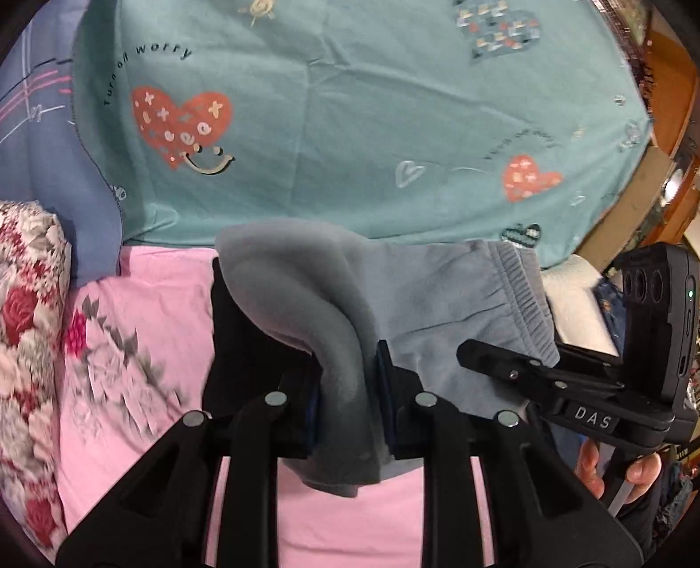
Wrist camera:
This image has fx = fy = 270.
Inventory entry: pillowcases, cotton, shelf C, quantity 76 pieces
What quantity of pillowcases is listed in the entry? 76 pieces
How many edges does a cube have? 12 edges
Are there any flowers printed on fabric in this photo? Yes, there are flowers printed on some of the fabric.
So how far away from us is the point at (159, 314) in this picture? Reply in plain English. The camera sees the point at (159, 314) at a depth of 31.6 cm.
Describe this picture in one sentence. A black gripper holds a folded grey piece of fabric over a pink floral sheet, with a teal heart-print cloth behind it and another gripper held by a hand on the right.
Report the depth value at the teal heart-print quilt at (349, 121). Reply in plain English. Relative to the camera, the teal heart-print quilt at (349, 121) sits at a depth of 30.6 cm.
